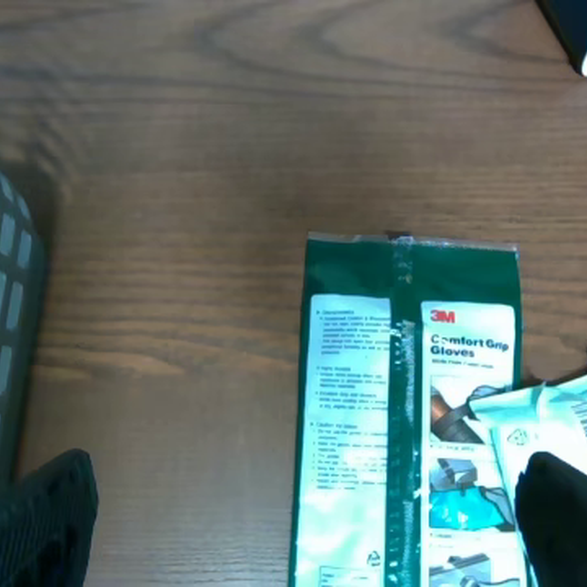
The green packet at pixel column 405, row 406 on the left side of the tool? no
How far does the arm still need to advance before the fingertips are even with the green packet at pixel column 405, row 406? 18.4 centimetres
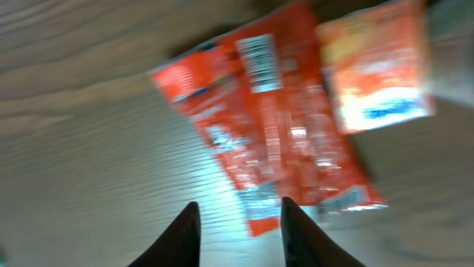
The red packet at pixel column 281, row 127 on the left side of the tool? no
How far does the arm still need to advance before the fingertips are even with the orange packet at pixel column 374, row 67? 7.6 centimetres
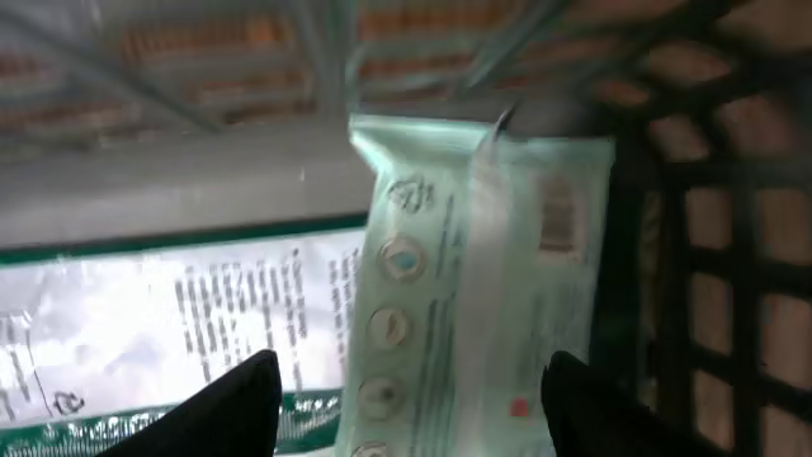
The green packet at pixel column 471, row 255 on the left side of the tool? no
How far does the arm still need to advance before the fingertips are even with the green packet at pixel column 471, row 255? 2.7 centimetres
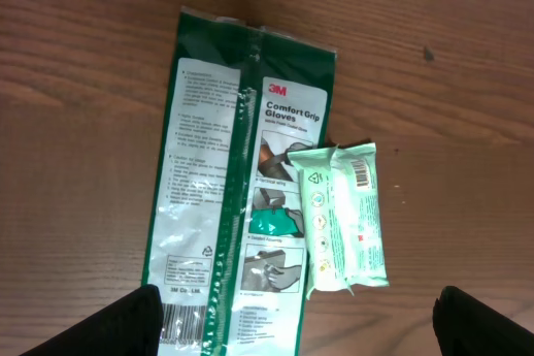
The green glove packet at pixel column 211, row 186 on the left side of the tool? yes
How far does the arm still need to advance before the fingertips are even with the green glove packet at pixel column 211, row 186? 17.4 centimetres
